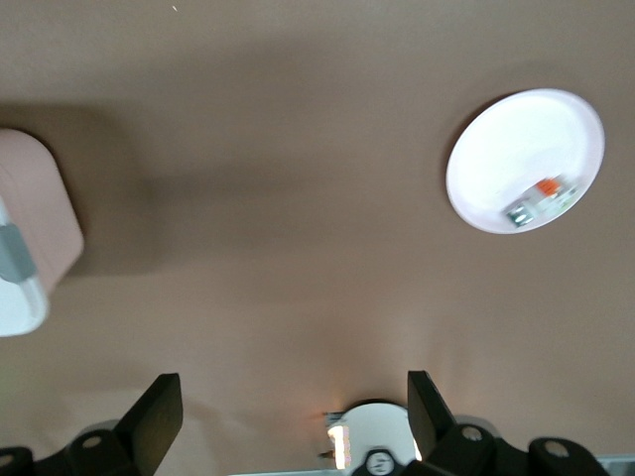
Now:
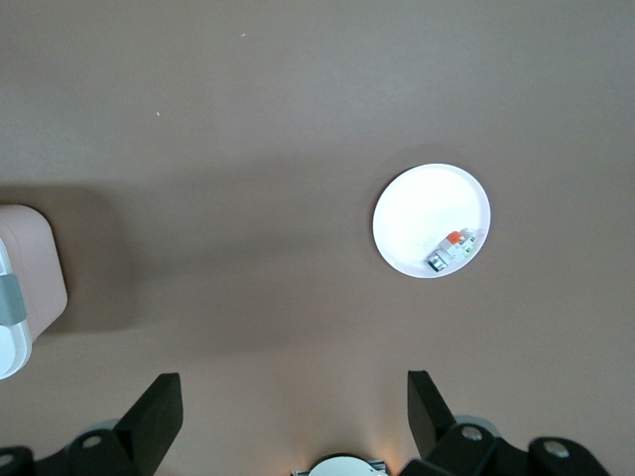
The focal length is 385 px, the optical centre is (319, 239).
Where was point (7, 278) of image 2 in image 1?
[6, 229]
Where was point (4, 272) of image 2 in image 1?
[0, 221]
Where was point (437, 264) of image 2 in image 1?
[519, 218]
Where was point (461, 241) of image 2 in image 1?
[557, 193]
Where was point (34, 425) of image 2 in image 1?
[66, 358]
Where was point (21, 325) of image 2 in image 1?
[31, 280]
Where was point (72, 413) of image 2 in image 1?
[103, 349]
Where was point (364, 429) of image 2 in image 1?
[405, 379]
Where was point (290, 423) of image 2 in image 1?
[327, 370]
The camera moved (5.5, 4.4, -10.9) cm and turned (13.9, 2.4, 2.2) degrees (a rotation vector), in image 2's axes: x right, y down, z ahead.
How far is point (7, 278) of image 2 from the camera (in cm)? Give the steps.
Same point in image 1: (6, 229)
Lens distortion: small
With the camera's turn undone = (6, 229) rotated by (-13.9, -2.4, -2.2) degrees = (-30, 338)
Parallax in y = 338 - 278 = 60 px
Pixels from centre = 338 - 239 = 99 px
Depth = (focal length * move down - pixels from centre * move ahead) / parallax = (385 * 4.4 - 99 * (-10.9)) / 60 = (1694 - (-1079.1)) / 60 = 2773.1 / 60 = 46.2 cm
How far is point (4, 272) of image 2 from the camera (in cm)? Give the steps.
Same point in image 1: (0, 221)
Lens distortion: small
With the camera's turn undone = (0, 221) rotated by (-13.9, -2.4, -2.2) degrees = (-35, 330)
Parallax in y = 330 - 272 = 58 px
Pixels from centre = 330 - 239 = 91 px
Depth = (focal length * move down - pixels from centre * move ahead) / parallax = (385 * 4.4 - 91 * (-10.9)) / 58 = (1694 - (-991.9)) / 58 = 2685.9 / 58 = 46.3 cm
